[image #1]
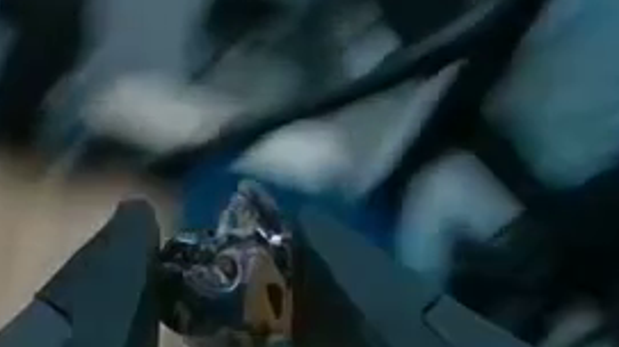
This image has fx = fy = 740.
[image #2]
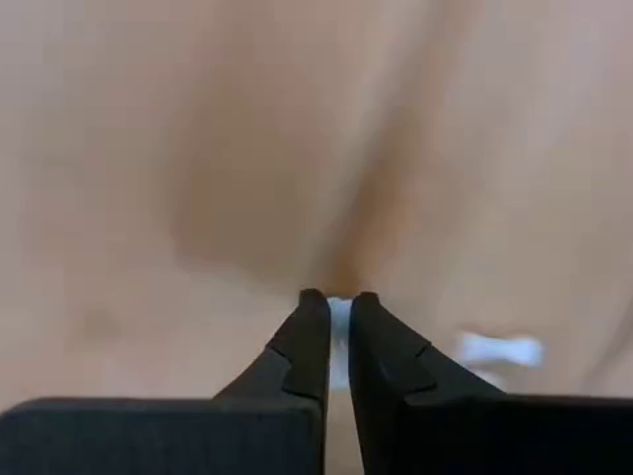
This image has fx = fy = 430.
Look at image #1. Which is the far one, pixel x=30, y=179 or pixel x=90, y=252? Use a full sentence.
Of pixel x=30, y=179 and pixel x=90, y=252, the camera is farther from pixel x=30, y=179.

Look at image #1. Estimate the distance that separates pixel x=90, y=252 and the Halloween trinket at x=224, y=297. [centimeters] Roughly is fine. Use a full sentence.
The real-world distance between pixel x=90, y=252 and the Halloween trinket at x=224, y=297 is approximately 2 centimeters.

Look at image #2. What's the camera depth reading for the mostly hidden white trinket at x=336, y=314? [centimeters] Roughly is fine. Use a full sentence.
The mostly hidden white trinket at x=336, y=314 has a depth from the camera of 9 centimeters.

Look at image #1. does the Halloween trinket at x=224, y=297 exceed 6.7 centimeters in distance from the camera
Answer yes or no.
yes

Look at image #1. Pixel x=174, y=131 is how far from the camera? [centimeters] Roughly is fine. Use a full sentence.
From the lens, pixel x=174, y=131 is about 70 centimeters away.

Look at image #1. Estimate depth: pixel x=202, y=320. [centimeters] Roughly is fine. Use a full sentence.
The depth of pixel x=202, y=320 is 9 centimeters.

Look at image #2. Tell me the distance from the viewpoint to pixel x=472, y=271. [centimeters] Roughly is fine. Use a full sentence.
Seen from the camera, pixel x=472, y=271 lies at a depth of 12 centimeters.

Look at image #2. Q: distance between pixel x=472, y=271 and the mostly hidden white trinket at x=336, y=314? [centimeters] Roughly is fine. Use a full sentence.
Measured in 3D, the distance from pixel x=472, y=271 to the mostly hidden white trinket at x=336, y=314 is 5 centimeters.

